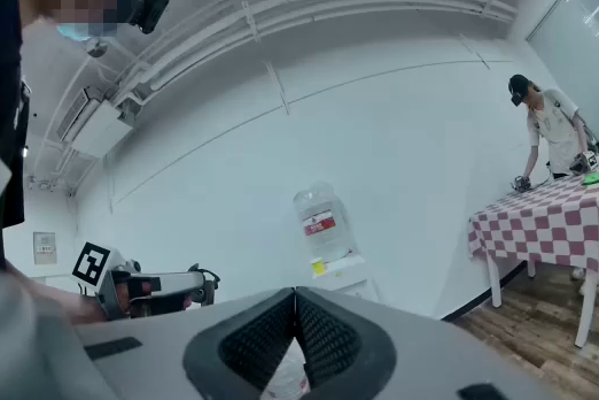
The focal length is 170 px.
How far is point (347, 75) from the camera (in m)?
1.347
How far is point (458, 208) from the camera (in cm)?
103.1
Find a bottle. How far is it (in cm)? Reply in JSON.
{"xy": [317, 205], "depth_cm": 97.8}
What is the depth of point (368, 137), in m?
1.237
